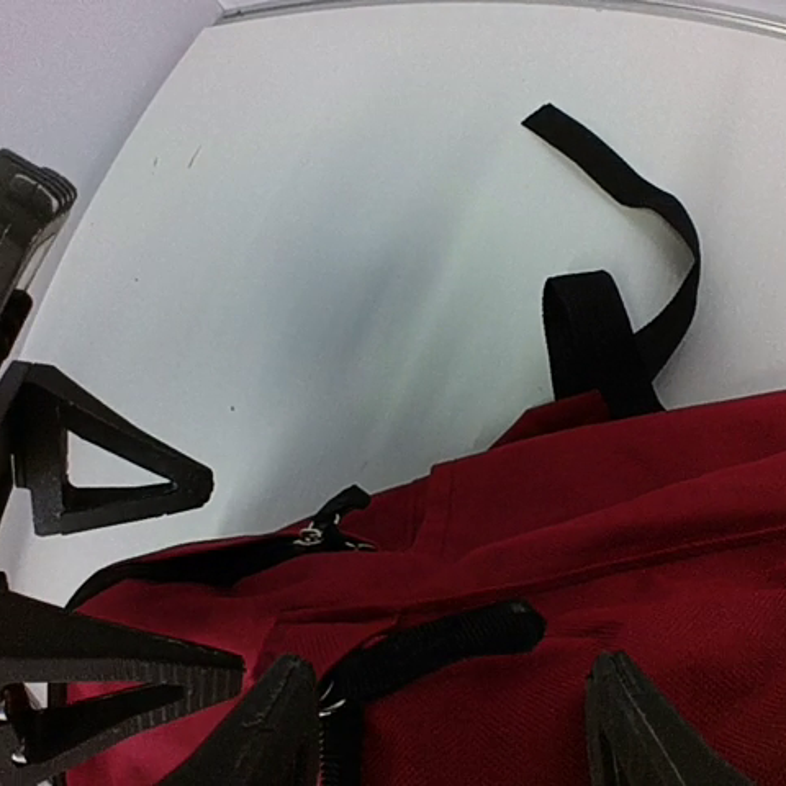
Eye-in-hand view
TCP to the black strap at 429,642 along tool axis: 1.7 centimeters.
